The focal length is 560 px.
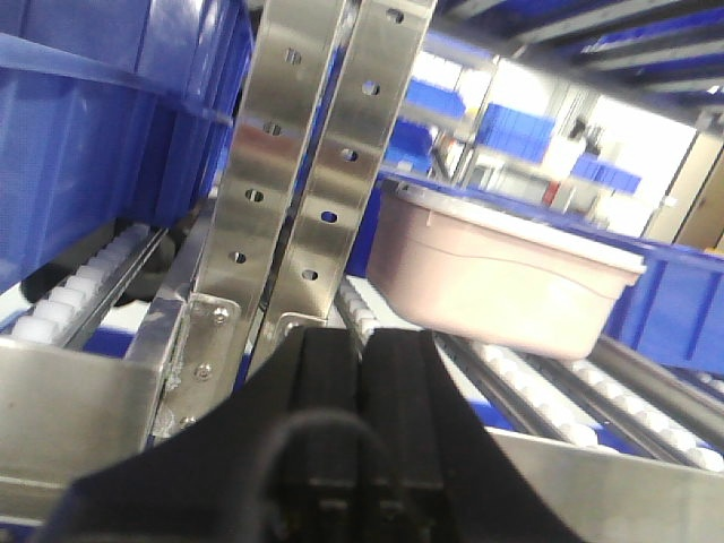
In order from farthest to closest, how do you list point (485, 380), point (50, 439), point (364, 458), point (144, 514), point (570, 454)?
point (485, 380)
point (570, 454)
point (50, 439)
point (364, 458)
point (144, 514)

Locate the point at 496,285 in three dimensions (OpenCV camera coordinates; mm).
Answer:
(171, 45, 648)

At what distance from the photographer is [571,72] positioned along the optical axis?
1.26 meters

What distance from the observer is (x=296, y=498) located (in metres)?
0.07

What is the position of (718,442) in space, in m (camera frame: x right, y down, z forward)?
(0.409, 0.217, 0.619)

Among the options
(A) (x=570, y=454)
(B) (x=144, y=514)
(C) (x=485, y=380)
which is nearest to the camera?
(B) (x=144, y=514)

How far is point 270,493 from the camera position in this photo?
70mm

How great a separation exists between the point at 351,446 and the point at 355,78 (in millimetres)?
353

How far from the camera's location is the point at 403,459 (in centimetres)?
7.5

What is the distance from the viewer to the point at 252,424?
7.8 centimetres

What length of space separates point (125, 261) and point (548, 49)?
1.03m

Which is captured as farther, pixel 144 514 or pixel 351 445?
pixel 351 445

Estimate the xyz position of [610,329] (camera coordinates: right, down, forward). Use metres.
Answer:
(0.416, 0.132, 0.894)

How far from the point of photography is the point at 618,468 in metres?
0.41

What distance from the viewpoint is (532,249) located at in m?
0.64

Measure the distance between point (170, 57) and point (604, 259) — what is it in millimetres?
563

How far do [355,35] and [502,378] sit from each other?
1.238 ft

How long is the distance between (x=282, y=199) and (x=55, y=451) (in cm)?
21.1

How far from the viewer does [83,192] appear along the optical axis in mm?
479

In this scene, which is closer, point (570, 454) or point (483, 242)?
point (570, 454)

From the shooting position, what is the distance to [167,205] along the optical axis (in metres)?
0.70

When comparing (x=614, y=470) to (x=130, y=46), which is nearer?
(x=614, y=470)

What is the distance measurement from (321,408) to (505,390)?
53.0 centimetres
